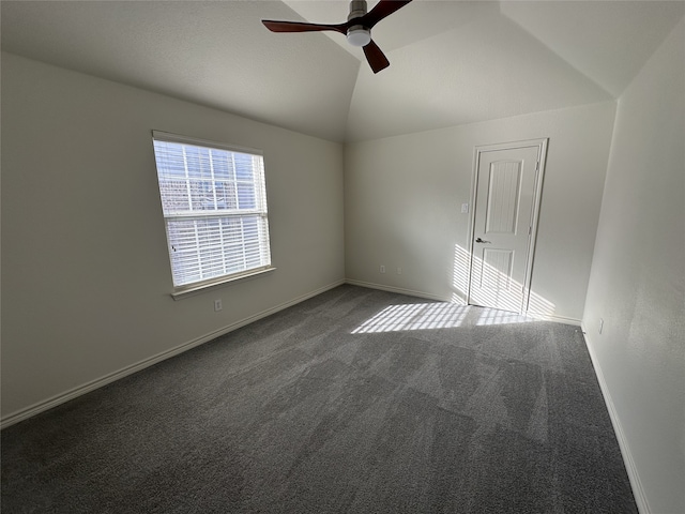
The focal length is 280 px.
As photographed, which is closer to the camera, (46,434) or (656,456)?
(656,456)

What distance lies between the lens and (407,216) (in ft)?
13.4

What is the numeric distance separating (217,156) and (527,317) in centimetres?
396

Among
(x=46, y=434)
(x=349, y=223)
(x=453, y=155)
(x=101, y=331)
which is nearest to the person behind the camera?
(x=46, y=434)

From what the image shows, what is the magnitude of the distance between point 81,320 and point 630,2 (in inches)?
163

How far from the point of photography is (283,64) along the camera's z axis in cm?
248

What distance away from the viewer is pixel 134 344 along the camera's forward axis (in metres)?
2.36

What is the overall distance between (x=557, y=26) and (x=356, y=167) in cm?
275

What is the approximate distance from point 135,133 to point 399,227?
324 cm

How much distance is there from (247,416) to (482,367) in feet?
6.27

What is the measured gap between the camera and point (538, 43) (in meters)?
2.24

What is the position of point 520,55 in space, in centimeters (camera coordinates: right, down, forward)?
(154, -175, 239)

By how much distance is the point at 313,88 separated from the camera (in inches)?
116

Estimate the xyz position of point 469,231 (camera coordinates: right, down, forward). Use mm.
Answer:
(1654, -328, 3604)

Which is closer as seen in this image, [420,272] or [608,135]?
[608,135]

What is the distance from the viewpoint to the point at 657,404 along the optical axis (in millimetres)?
1304

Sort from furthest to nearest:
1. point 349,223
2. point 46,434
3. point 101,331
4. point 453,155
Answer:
point 349,223 → point 453,155 → point 101,331 → point 46,434

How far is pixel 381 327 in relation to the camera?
3174 millimetres

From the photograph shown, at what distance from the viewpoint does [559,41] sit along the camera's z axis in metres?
2.14

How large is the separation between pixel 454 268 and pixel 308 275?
6.79ft

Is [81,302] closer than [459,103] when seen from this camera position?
Yes

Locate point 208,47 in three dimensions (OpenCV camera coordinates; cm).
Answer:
(-101, -158, 208)

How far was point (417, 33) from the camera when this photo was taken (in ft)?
7.84
